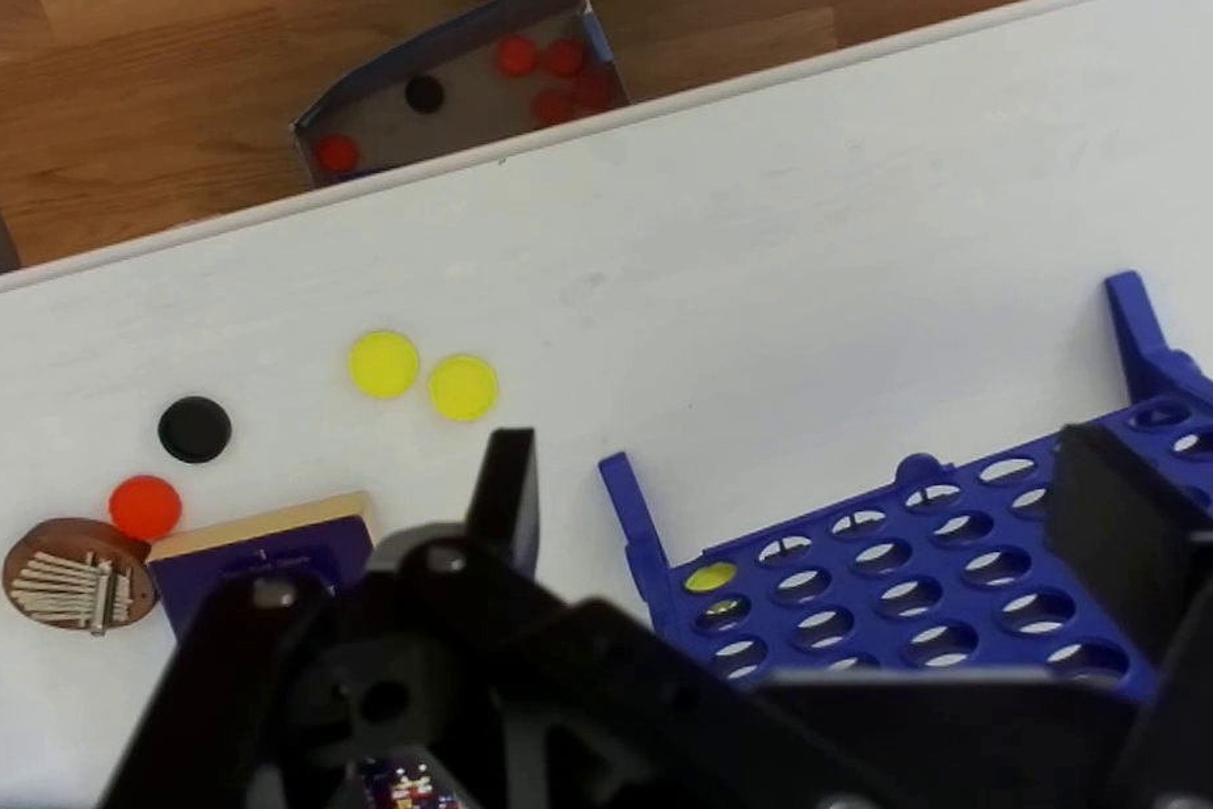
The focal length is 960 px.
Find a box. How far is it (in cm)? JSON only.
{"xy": [384, 134], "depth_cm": 83.0}
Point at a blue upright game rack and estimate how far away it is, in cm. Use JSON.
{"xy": [917, 586], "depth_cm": 36.5}
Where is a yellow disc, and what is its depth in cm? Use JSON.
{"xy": [712, 577], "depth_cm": 42.8}
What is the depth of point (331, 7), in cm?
101.1
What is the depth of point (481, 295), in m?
0.451
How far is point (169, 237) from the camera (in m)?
0.439
